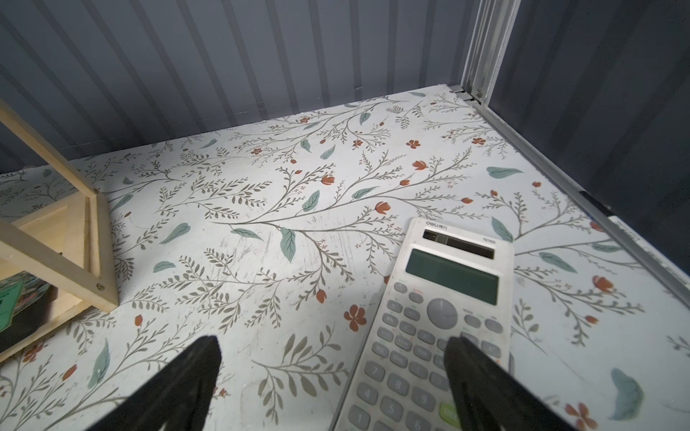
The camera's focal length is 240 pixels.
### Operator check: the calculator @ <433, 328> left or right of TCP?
right

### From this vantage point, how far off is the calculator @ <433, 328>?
159 mm

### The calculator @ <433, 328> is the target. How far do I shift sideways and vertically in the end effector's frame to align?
64 mm to the right, 47 mm down

